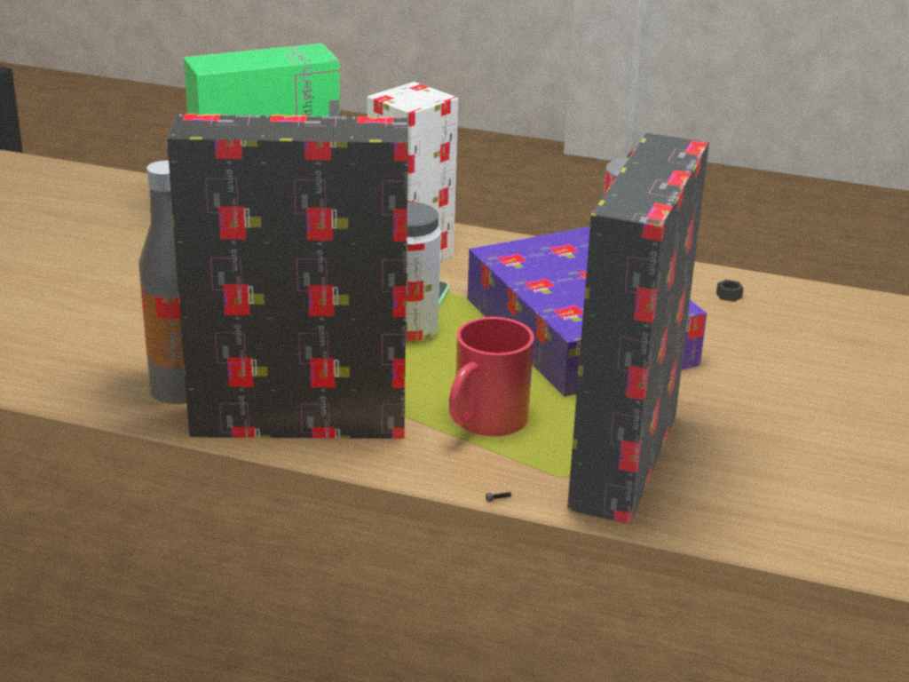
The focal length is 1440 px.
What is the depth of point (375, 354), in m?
1.288
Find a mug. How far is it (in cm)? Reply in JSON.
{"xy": [492, 378], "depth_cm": 131.1}
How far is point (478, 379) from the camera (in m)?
1.315
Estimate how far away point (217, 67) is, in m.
1.591
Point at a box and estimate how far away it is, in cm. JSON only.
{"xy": [291, 273], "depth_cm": 124.6}
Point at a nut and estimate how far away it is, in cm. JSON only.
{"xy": [730, 290], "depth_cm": 158.5}
